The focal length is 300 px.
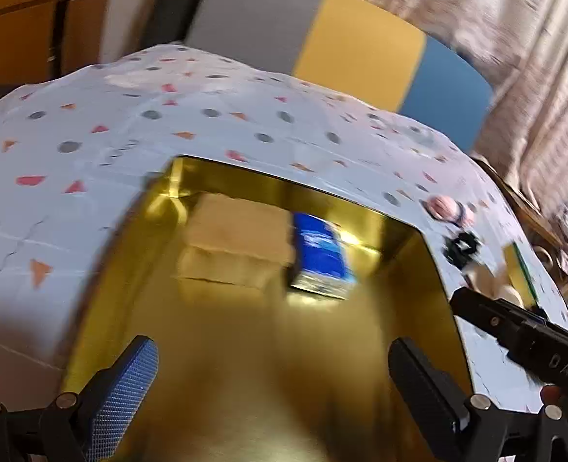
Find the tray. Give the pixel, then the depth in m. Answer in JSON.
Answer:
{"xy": [255, 423], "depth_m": 0.166}

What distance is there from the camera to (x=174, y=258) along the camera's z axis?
0.237m

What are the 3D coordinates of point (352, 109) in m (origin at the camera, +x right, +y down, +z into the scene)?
(0.206, -0.364, 0.830)

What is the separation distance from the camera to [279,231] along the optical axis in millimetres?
239

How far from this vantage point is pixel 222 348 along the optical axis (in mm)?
197

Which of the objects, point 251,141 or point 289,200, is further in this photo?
point 251,141

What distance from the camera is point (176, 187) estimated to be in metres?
0.279

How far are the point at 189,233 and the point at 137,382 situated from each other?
12.8cm

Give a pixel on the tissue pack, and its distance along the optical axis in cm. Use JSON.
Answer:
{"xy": [320, 260], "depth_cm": 24.8}

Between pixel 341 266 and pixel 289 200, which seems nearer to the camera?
pixel 341 266

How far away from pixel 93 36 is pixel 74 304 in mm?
1307

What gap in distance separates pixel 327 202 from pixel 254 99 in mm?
336

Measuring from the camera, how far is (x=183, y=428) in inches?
5.81

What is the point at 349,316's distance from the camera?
0.258m

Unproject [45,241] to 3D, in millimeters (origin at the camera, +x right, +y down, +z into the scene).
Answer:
(-207, 5, 200)

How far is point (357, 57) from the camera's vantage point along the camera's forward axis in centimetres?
84.5

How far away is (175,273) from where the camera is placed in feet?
0.744

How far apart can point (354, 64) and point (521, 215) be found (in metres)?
0.842

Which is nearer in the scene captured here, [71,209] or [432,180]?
[71,209]

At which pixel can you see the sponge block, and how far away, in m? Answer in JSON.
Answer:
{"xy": [238, 248], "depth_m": 0.212}
